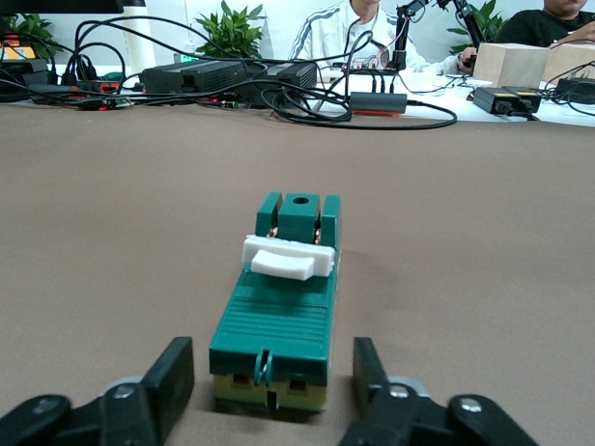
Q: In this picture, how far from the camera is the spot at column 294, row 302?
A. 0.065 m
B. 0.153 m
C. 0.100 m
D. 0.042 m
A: B. 0.153 m
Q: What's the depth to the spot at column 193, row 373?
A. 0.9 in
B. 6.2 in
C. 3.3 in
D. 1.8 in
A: B. 6.2 in
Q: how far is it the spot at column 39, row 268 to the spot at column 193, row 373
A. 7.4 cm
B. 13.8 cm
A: B. 13.8 cm
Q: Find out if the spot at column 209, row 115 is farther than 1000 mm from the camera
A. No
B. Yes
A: A. No
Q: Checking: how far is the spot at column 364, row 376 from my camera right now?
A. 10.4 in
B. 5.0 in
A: B. 5.0 in
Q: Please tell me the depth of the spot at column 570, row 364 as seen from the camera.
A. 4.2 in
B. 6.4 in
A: B. 6.4 in
